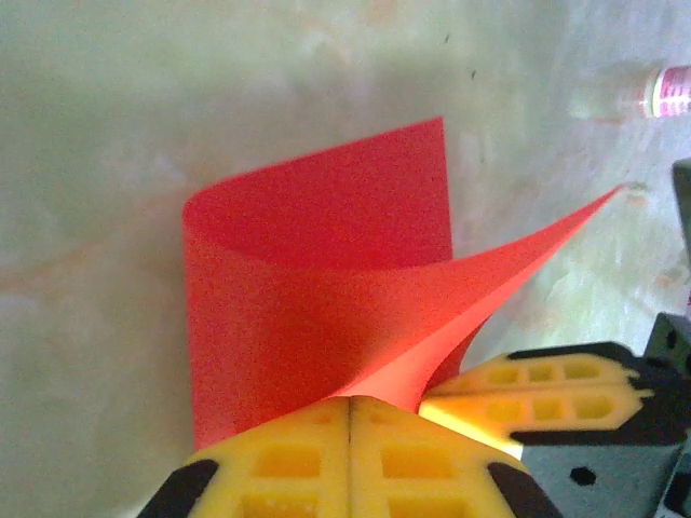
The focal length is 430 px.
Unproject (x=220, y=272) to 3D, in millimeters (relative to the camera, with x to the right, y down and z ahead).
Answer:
(-24, 3, 81)

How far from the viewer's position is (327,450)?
6.8cm

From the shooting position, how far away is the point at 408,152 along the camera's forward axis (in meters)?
0.12

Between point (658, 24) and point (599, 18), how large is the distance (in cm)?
9.3

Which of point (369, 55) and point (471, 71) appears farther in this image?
point (471, 71)

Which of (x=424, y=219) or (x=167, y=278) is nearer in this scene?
(x=167, y=278)

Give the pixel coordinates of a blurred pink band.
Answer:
[672,91]

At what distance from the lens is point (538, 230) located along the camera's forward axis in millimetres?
186

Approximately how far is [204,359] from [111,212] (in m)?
0.03

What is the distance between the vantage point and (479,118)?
0.14 m

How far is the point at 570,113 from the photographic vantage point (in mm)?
187

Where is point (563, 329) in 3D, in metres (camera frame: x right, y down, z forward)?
(0.119, 0.039, 0.231)

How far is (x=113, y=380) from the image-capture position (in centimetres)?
7.6

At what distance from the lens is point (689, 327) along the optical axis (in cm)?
14.5

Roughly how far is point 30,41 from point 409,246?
9.4 centimetres

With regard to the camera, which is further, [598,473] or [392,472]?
[598,473]

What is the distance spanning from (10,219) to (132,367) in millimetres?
32

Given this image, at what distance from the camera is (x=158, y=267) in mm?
78
